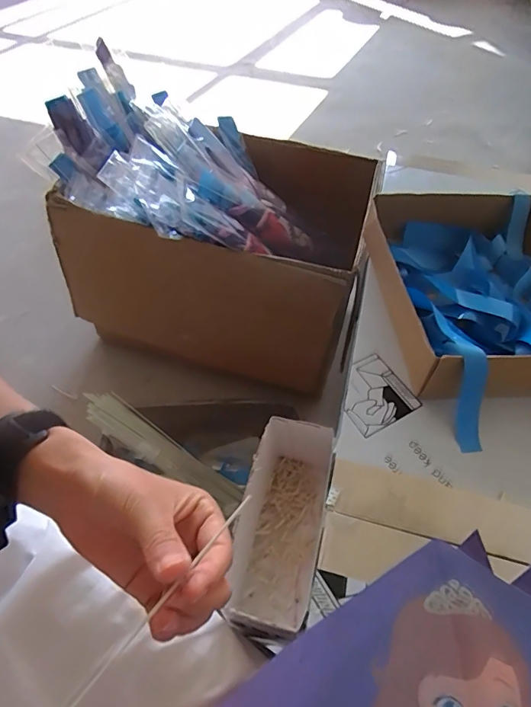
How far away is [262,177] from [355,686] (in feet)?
3.334

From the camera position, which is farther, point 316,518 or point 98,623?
point 316,518

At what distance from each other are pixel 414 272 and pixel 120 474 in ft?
1.787

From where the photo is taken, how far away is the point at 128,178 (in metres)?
0.798

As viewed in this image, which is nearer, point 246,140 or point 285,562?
point 285,562

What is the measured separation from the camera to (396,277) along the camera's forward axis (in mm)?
585

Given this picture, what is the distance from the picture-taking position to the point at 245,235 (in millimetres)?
797

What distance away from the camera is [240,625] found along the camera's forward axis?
1.432ft

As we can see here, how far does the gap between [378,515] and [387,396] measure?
152 millimetres

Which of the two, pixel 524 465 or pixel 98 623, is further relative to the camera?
pixel 524 465

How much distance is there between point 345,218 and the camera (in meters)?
1.035

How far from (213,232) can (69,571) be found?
1.757 ft

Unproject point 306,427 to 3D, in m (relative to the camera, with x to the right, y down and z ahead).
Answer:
(0.049, 0.088, 0.532)

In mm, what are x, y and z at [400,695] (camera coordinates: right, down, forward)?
(109, 278, 363)

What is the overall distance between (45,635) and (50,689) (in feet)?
0.129

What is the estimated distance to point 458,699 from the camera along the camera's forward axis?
36.2cm

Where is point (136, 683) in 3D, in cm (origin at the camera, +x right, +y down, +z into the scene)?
(-11.1, 28.4, 38.4)

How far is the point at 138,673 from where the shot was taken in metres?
0.385

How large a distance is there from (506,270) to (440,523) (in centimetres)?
43.6

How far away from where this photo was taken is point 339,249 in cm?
102.5

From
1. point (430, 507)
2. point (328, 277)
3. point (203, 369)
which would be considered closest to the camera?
point (430, 507)

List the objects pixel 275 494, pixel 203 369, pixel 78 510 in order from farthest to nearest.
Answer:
pixel 203 369 → pixel 275 494 → pixel 78 510

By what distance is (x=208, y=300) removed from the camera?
902mm
